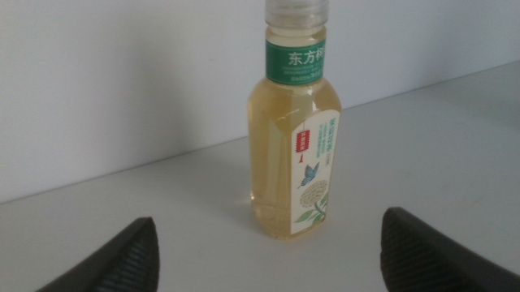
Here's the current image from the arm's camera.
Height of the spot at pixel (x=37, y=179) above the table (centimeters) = 1.9
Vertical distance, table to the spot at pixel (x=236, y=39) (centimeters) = 13.5
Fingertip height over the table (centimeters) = 17.7
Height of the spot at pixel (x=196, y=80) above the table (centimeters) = 9.8
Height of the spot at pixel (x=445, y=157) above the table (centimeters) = 0.0
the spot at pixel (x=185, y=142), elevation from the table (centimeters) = 1.8
